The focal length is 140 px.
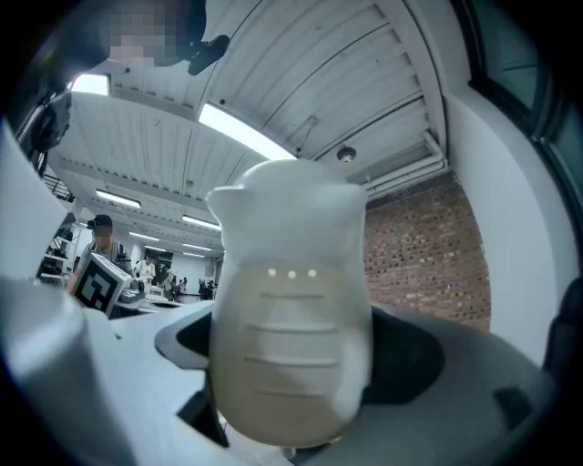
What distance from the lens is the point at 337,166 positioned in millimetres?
1760

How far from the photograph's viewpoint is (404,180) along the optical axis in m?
1.361

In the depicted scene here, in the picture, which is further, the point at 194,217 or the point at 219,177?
the point at 194,217

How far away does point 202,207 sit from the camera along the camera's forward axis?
2426 mm

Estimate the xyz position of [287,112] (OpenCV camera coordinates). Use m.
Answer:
(-0.057, -1.192, 1.083)

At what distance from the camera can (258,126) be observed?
1.218 meters

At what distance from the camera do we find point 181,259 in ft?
14.022

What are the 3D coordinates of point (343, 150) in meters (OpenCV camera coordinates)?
(0.468, -0.775, 1.116)

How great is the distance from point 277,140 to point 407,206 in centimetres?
185.1

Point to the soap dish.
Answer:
[289,301]

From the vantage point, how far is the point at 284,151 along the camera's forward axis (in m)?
1.196

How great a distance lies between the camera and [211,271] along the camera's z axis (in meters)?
4.867

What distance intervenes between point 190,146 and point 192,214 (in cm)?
198.4

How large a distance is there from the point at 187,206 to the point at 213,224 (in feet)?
2.200

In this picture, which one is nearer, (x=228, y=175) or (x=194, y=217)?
(x=228, y=175)

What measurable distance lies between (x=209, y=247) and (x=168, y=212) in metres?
1.978

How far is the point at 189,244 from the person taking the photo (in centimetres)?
403.9

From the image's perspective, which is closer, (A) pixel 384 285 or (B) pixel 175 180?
(A) pixel 384 285
